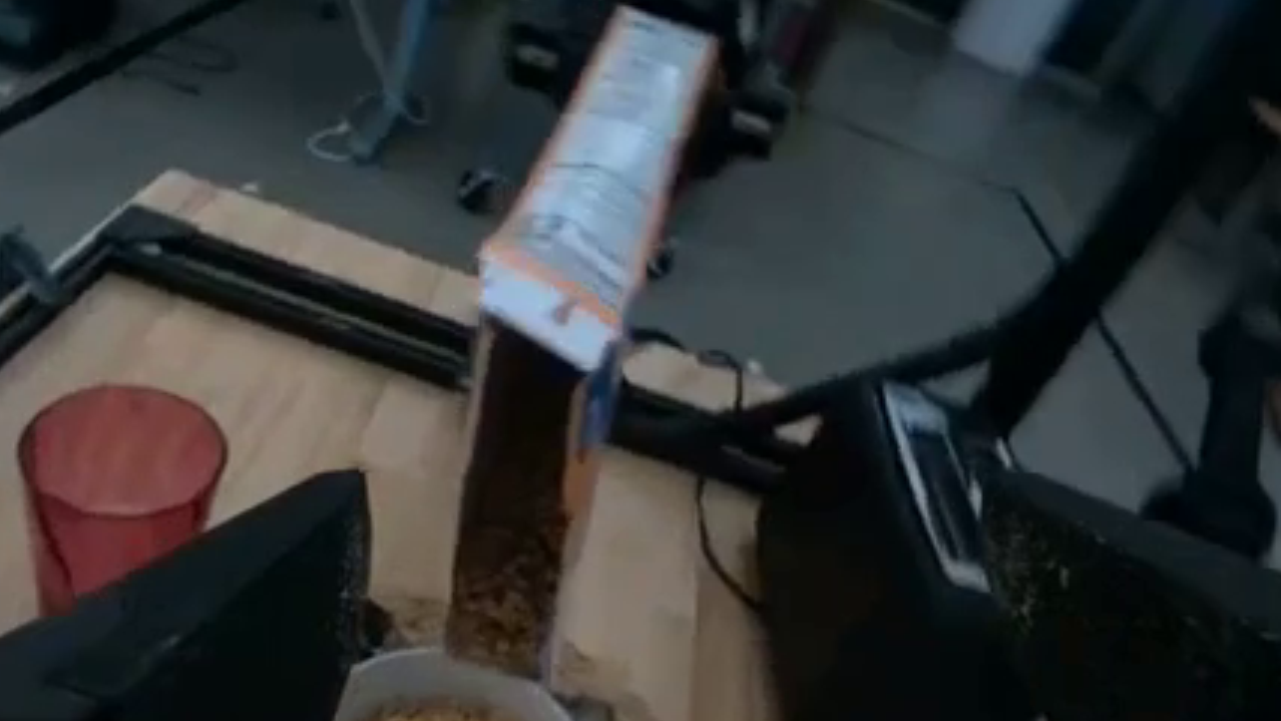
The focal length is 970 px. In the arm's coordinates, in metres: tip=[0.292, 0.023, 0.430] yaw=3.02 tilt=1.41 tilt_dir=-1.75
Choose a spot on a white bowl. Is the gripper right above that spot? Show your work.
White bowl: at (414, 674)
Going straight down, the gripper lands: below the image
Error right in the image ≈ 0.000 m
Error up in the image ≈ 0.271 m
Image right, in the arm's axes = (cos(yaw), sin(yaw)) = (cos(3.02), sin(3.02)) = (-0.993, 0.121)
Image up, in the arm's axes = (-sin(yaw), cos(yaw)) = (-0.121, -0.993)
Move = error right × image right + error up × image up = 0.000 × (-0.993, 0.121) + 0.271 × (-0.121, -0.993) = (-0.033, -0.269) m
Goal = tip + move = (0.292, 0.023) + (-0.033, -0.269) = (0.259, -0.246) m
Length of the move = √((-0.033)² + (-0.269)²) = 0.271 m
Lined up (within 0.02 m)? 0.271 ≥ 0.02, so no
